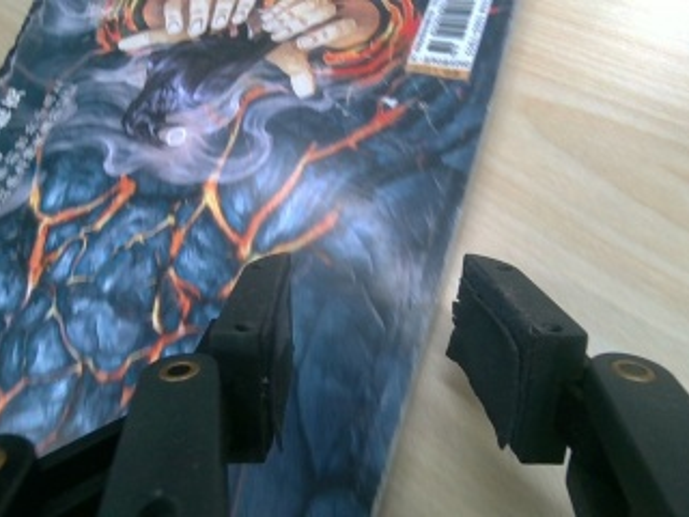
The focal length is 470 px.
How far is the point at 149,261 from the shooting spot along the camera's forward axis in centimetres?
13.9

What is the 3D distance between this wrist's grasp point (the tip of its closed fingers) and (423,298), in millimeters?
19

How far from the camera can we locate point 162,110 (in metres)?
0.163

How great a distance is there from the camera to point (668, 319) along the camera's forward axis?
0.114 meters

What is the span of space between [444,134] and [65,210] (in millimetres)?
125

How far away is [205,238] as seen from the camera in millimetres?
139

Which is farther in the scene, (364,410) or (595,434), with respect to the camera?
(364,410)

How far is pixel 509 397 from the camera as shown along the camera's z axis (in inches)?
2.95

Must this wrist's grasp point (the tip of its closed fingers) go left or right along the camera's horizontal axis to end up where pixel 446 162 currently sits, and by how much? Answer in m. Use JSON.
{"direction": "right", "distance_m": 0.024}

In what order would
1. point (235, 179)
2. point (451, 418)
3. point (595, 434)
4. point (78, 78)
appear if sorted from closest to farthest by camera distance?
point (595, 434) < point (451, 418) < point (235, 179) < point (78, 78)

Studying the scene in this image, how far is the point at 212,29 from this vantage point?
176 millimetres

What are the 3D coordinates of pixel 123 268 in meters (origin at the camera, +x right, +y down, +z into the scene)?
(-0.067, 0.003, 0.139)

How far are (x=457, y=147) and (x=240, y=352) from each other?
0.097m

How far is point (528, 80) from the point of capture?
149 mm

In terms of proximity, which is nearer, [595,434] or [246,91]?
[595,434]

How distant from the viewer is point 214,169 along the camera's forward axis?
14.9 centimetres

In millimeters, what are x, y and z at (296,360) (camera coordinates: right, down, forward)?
(-13, 26, 120)

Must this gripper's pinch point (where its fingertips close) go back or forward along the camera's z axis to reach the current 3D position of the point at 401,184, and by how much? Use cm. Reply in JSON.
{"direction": "forward", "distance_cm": 2.4}

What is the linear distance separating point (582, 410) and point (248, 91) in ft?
0.457

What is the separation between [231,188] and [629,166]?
11.5cm

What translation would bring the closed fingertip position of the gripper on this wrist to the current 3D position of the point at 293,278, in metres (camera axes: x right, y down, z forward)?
(-0.020, -0.001, 0.016)

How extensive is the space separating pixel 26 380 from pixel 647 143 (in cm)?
18.8

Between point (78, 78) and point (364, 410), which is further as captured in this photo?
point (78, 78)

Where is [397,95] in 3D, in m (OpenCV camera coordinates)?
(0.017, -0.052, 0.149)

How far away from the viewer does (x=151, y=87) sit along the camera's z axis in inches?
6.63

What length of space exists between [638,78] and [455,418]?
0.377ft

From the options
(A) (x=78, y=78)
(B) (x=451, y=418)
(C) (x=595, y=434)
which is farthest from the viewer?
(A) (x=78, y=78)
